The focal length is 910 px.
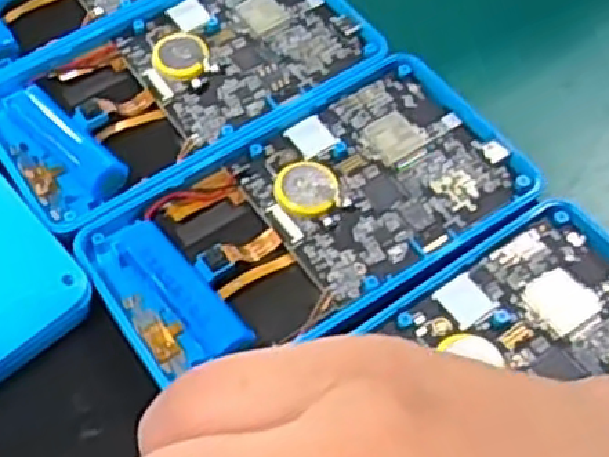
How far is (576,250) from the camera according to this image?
298mm

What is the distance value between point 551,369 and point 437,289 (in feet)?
0.124

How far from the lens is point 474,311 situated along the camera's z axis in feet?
0.935

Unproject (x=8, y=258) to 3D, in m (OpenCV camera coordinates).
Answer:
(-0.091, 0.010, 0.270)

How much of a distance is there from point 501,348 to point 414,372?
126 millimetres

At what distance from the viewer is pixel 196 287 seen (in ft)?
0.879

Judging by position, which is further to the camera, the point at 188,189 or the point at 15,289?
the point at 188,189

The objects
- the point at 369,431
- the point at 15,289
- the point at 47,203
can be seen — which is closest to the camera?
the point at 369,431

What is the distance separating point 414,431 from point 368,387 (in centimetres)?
1.0

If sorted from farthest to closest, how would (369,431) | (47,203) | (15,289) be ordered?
(47,203) → (15,289) → (369,431)

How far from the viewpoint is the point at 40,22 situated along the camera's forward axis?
0.330 metres

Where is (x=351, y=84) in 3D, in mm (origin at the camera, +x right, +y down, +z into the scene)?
(15, -50, 322)

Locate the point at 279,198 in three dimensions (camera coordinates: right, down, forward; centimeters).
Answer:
(-0.9, -1.0, 29.9)

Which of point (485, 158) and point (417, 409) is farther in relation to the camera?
point (485, 158)

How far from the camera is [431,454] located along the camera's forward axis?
0.145 meters

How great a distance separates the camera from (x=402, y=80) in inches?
12.86

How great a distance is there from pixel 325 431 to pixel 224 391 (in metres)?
0.018

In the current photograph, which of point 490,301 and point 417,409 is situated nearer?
point 417,409

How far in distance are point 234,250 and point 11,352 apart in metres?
0.074

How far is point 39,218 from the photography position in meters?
0.282

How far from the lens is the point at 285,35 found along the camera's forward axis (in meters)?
0.334

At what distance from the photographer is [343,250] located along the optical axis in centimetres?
29.2

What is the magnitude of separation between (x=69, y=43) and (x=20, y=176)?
59mm
